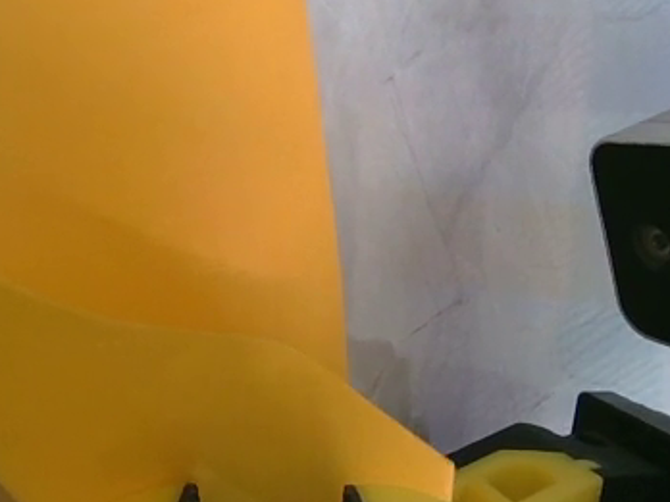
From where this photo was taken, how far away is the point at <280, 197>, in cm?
~10.8 centimetres
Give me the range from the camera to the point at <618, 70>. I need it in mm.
~249 millimetres
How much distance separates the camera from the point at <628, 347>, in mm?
~297 millimetres
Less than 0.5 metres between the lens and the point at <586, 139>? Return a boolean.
true
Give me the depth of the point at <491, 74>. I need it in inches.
~6.9 inches
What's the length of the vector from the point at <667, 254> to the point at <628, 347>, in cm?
~16.4 centimetres
